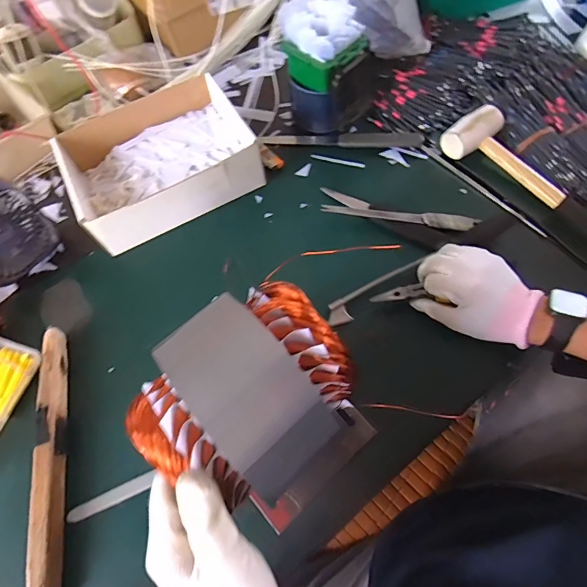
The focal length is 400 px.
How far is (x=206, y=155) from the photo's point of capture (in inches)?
22.57

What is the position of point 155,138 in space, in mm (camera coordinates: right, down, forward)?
(-207, -233, 594)

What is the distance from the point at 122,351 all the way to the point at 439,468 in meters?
0.495

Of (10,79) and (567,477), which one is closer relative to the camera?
(567,477)

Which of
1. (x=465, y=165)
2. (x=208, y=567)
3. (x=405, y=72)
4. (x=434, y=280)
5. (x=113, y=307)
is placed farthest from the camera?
(x=405, y=72)

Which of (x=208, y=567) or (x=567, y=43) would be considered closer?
(x=208, y=567)

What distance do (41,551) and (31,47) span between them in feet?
2.224

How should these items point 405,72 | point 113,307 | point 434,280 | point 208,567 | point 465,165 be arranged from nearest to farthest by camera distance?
point 208,567
point 434,280
point 113,307
point 465,165
point 405,72

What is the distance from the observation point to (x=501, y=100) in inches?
23.11

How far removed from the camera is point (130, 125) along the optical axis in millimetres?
605

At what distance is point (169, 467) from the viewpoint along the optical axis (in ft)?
0.850

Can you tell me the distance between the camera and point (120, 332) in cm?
49.9

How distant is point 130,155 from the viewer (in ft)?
1.908

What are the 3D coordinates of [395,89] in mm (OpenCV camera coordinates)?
(160, -318, 617)

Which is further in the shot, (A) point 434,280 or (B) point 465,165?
(B) point 465,165

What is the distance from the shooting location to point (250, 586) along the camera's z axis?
0.240 metres

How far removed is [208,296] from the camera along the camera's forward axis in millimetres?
505

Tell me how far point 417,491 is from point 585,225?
1.440ft

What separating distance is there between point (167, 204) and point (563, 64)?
644 millimetres

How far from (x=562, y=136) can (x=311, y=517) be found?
0.642m

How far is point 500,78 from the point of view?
24.09 inches

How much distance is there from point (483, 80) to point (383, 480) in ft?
2.071

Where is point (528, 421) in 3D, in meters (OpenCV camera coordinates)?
(0.319, 0.175, 0.539)
